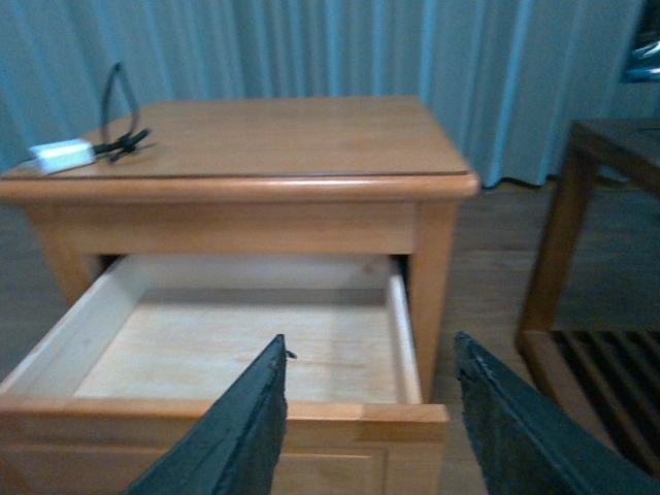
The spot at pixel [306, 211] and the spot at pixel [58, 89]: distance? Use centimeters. 147.1
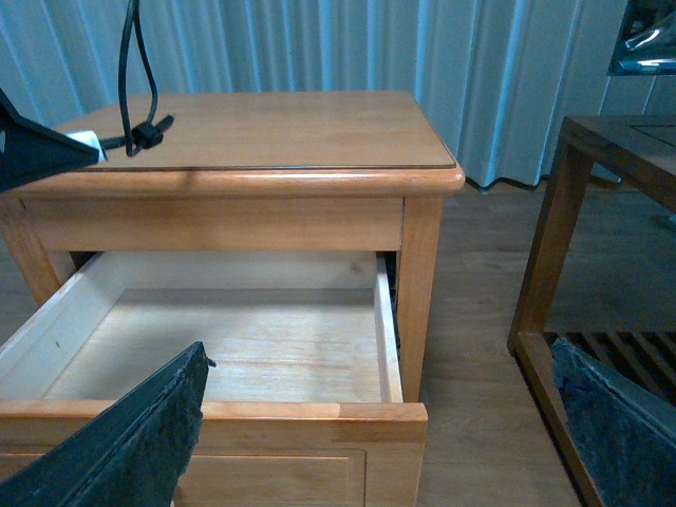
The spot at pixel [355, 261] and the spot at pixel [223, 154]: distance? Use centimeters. 19.8
